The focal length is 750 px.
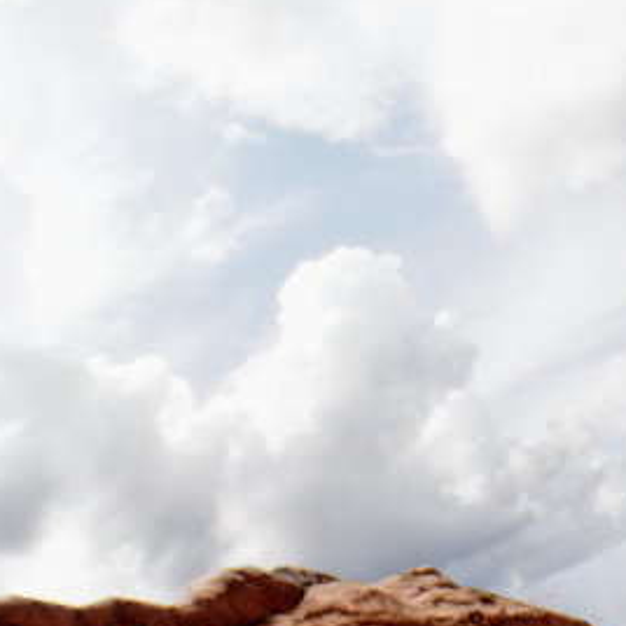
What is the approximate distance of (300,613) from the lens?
34.2 metres

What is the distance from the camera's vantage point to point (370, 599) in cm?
3581

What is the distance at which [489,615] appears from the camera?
1402 inches

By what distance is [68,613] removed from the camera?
88.8 feet

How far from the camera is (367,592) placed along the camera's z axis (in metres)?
36.8

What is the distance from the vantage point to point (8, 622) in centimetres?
2538

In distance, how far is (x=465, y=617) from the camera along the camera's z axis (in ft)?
116

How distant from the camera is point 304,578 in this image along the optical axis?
40.0m
